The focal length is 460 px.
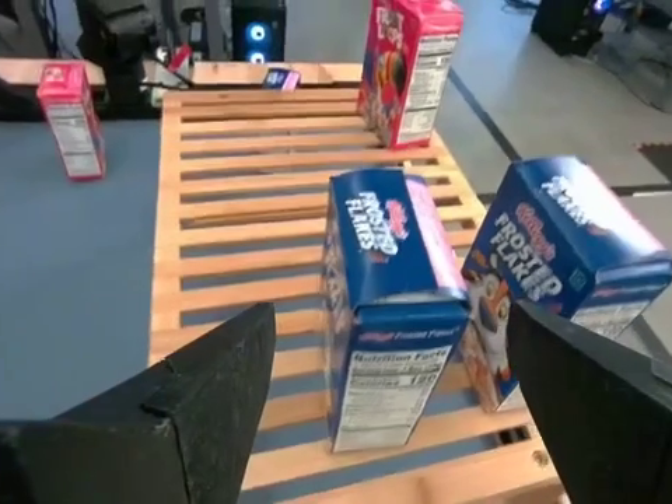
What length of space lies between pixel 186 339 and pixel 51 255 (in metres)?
0.331

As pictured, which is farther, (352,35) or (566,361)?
(352,35)

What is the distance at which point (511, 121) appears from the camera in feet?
7.925

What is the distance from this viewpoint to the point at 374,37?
1.266 ft

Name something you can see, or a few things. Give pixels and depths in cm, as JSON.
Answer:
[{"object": "blue boxes", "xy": [384, 303], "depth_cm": 14.5}]

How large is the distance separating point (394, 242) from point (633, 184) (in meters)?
2.445

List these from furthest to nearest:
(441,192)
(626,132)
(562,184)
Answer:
(626,132) → (441,192) → (562,184)

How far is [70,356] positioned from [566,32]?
3.542 m

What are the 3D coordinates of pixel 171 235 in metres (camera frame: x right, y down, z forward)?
(-0.114, -0.011, 0.323)

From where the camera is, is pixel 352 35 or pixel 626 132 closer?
pixel 626 132

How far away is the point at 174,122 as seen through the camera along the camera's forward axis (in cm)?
41.2

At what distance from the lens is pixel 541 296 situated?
19.3cm

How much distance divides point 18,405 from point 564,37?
3.597m

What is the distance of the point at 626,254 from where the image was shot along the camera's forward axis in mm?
167

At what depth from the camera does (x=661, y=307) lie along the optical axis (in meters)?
1.607

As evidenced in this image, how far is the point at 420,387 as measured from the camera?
179 mm

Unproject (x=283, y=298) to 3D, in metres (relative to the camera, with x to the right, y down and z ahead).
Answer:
(-0.033, 0.030, 0.297)

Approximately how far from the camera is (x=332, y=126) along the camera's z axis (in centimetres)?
43.0
